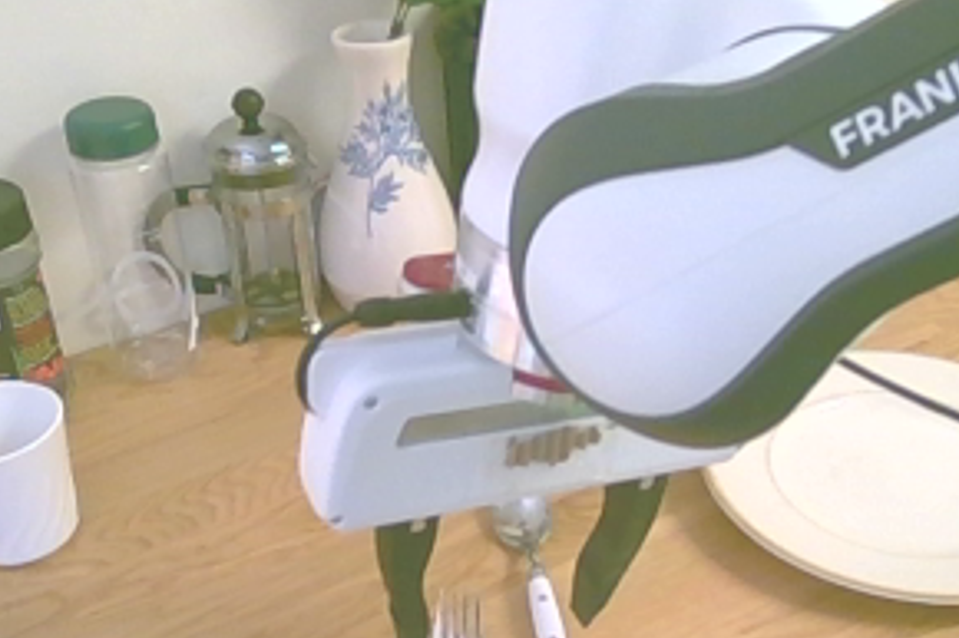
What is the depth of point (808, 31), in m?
0.393
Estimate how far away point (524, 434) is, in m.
0.525
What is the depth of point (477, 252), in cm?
47.3
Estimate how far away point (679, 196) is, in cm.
31.9
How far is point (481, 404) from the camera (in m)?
0.510
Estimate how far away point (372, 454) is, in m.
0.500
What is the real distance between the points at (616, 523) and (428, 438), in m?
0.124
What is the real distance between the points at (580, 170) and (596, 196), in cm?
1.0
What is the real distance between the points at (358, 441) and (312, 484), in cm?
3.4
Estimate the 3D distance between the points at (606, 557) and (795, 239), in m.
0.311
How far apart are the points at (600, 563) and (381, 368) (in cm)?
17.8
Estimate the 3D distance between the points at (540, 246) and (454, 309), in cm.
14.6
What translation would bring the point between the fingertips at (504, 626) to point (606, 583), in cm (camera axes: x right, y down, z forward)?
4.8, -2.1, -0.7
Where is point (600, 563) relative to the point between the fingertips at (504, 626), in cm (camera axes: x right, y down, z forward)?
4.5, -3.1, -1.4
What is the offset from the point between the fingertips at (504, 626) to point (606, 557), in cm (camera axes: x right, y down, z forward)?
4.7, -3.5, -2.0
